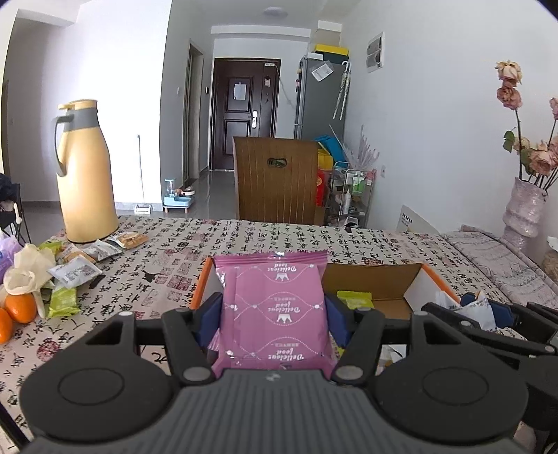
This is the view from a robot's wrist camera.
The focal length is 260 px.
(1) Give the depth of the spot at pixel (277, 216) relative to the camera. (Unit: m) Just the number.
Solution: 1.19
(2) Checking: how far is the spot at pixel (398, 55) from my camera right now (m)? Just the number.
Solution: 1.38
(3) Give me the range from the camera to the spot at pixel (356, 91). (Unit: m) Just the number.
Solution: 2.31
